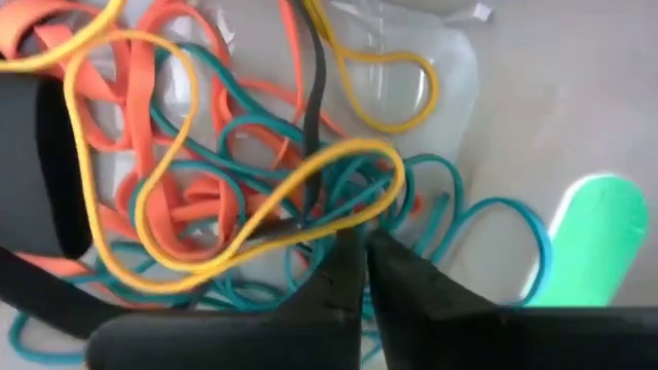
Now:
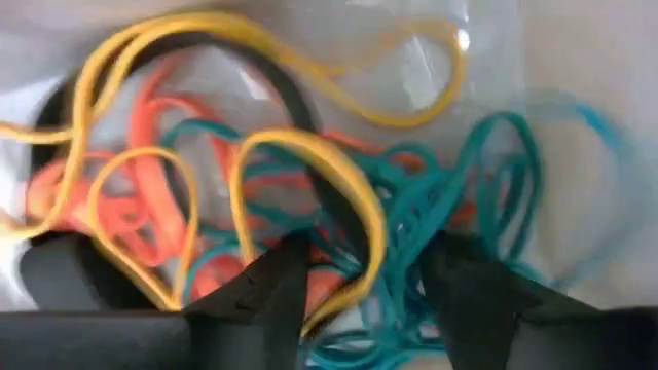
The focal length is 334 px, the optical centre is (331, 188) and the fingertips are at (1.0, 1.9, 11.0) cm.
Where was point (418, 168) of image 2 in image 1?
[383, 168]
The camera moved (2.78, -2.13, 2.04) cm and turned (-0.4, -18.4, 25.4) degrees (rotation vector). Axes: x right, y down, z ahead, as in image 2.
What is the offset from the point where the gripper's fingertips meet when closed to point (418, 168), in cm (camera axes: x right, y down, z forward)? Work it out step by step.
Match in image 1: (383, 168)
Lens distortion: small
Corrected for the turn = (383, 168) rotated by (0.4, 18.4, -25.4) degrees = (483, 116)
Shift in x = 483 - 418 = 65 px
Pixels from centre = 483 - 331 = 152 px
Depth = (focal length * move right - pixels from centre * move ahead) / shift = (334 * 2.78 - 152 * 2.04) / 65 = (928.52 - 310.08) / 65 = 618.44 / 65 = 9.5 cm
Right of the camera = (x - centre x) * depth / focal length = (418 - 331) * 9.5 / 334 = 2.5 cm
Down from the camera = (y - centre y) * depth / focal length = (168 - 188) * 9.5 / 334 = -0.6 cm
From the fingertips = (right, down, depth) - fingertips = (2.5, -0.6, 9.5) - (1.0, 1.9, 11.0) = (1.5, -2.5, -1.5) cm
Between the fingers? no
